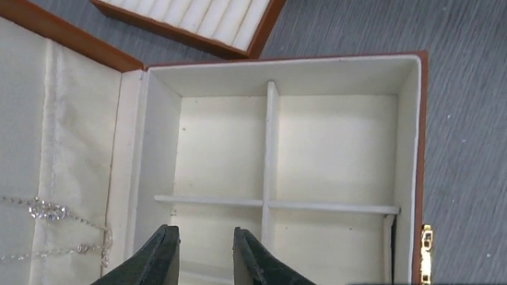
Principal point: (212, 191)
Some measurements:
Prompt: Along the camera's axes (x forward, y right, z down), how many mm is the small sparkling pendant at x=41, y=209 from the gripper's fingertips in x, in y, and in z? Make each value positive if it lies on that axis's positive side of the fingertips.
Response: (53, -93, -8)

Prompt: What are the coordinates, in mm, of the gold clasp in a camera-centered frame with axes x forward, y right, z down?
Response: (191, 113, 21)

